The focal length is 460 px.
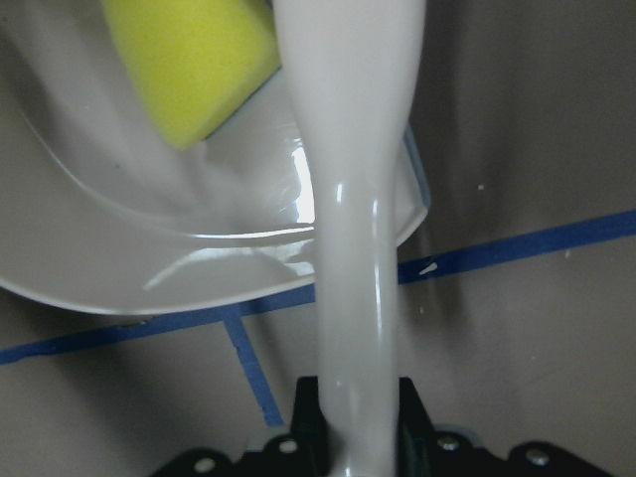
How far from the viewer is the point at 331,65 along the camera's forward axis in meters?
0.114

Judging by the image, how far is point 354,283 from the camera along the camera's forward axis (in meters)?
0.121

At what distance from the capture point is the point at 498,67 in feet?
0.526

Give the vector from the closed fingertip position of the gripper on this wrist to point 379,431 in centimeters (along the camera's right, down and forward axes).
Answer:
(0.4, -0.5, -3.4)

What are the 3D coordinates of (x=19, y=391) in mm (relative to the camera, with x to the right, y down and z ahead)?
(-182, 91, 278)

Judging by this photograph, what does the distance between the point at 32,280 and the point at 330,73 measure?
13.0 cm

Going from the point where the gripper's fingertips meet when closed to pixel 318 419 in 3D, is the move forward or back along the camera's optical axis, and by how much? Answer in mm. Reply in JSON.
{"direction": "back", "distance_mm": 30}

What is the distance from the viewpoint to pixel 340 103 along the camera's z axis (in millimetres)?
115

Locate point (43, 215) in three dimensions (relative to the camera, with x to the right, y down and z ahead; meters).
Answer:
(-0.116, -0.010, 0.193)

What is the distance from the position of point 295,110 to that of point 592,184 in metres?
0.115

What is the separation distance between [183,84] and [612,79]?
0.146m

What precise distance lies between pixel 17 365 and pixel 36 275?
0.139 metres

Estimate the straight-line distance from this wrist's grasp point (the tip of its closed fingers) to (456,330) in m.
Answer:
0.064

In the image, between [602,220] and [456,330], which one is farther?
[456,330]

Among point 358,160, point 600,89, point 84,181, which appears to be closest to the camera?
point 358,160

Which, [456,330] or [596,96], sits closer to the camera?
[596,96]

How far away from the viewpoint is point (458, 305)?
195 millimetres

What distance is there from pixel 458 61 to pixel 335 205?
0.269 feet

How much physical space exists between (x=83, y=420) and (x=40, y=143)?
16.7cm

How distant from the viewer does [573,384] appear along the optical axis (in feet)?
0.645

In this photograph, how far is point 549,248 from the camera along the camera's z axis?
17.9 centimetres

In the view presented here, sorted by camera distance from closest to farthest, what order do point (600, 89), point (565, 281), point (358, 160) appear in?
point (358, 160)
point (600, 89)
point (565, 281)

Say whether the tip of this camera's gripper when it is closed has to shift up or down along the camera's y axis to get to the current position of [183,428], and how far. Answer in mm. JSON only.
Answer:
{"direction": "down", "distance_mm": 48}

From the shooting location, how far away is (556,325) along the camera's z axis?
189mm

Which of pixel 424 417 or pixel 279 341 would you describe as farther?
pixel 279 341

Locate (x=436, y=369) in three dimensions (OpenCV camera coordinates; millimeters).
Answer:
(53, 58, 209)

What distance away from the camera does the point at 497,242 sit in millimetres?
183
